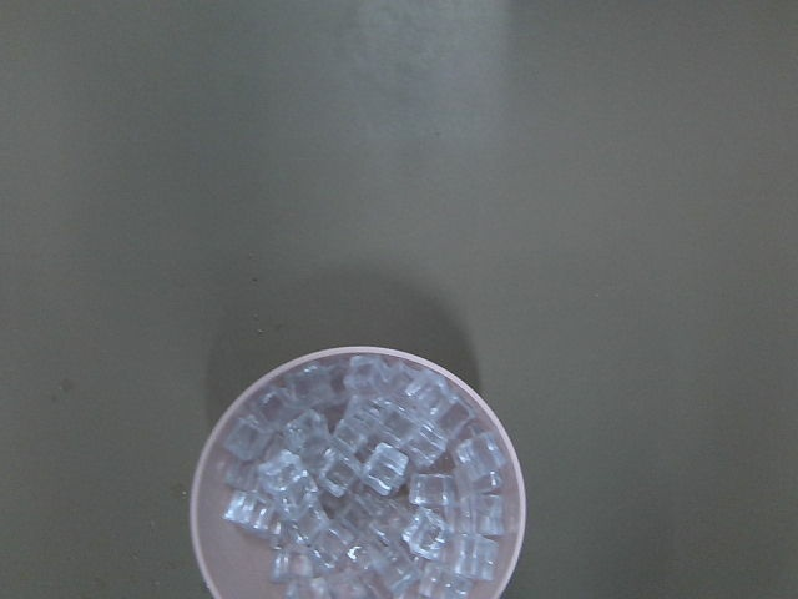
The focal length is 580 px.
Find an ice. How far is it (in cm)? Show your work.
Location: (383, 473)
Opposite edges: (368, 459), (403, 481)
Span in pixels = √((403 - 368)² + (481 - 459)²) = 41 px
Actual span ≈ 2.8 cm
Depth = focal length × actual span / span in pixels = 580 × 2.8 / 41 = 39.6 cm
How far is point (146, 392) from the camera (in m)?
0.432
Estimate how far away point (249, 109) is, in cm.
42.5
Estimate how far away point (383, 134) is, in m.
0.429
